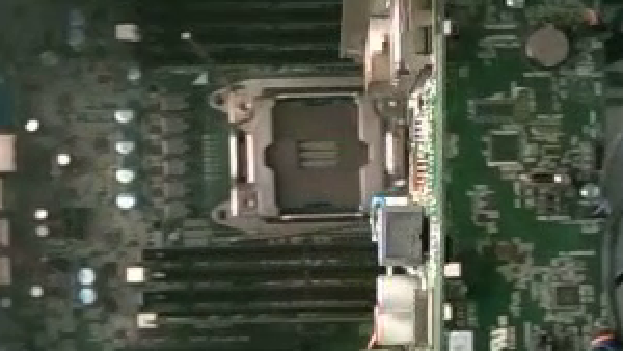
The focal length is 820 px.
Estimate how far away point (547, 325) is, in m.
0.41
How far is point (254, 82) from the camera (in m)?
0.40
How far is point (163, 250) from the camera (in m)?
0.39
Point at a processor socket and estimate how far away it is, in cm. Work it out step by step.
Pixel: (314, 152)
Edges: (306, 77), (309, 229)
Size in the image = sqrt((309 - 306)^2 + (229 - 77)^2) = 152 px
True size: about 7.4 cm
Depth = focal length * true size / size in the image = 820 * 7.4 / 152 = 39.9 cm
